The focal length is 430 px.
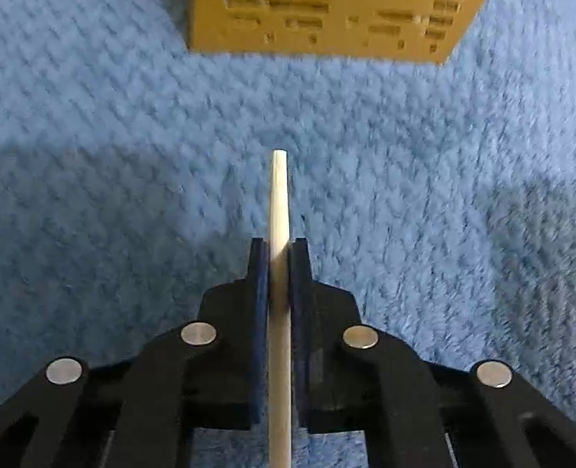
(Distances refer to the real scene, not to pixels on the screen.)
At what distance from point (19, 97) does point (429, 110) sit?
0.677 ft

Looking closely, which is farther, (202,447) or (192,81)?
(192,81)

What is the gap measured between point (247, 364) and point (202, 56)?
16.3cm

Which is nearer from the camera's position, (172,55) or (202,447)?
(202,447)

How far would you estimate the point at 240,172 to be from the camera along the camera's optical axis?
0.176 m

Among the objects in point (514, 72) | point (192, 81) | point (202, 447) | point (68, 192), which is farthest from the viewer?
point (514, 72)

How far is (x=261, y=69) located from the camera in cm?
20.0

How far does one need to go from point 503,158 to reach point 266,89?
13.5cm

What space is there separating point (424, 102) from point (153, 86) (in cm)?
14.1

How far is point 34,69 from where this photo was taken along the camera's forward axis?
0.169m

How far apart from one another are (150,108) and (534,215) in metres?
0.202

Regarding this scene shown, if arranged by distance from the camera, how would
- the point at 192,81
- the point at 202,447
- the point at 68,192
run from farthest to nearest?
the point at 192,81 > the point at 68,192 > the point at 202,447

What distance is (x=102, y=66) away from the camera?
0.179 meters

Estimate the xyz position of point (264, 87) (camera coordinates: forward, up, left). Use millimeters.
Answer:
(196, 69, 11)

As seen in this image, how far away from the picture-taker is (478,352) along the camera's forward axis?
171 millimetres

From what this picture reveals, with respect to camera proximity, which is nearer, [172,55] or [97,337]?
[97,337]

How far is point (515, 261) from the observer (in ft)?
0.631

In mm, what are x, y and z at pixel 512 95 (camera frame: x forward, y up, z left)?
(239, 83, -145)

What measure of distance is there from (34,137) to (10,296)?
6.9 cm

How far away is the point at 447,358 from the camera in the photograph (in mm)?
167

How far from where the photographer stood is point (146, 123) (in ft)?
0.571

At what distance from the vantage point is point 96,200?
0.157 m

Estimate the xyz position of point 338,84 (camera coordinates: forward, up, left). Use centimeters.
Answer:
(20.8, 7.5, -2.6)
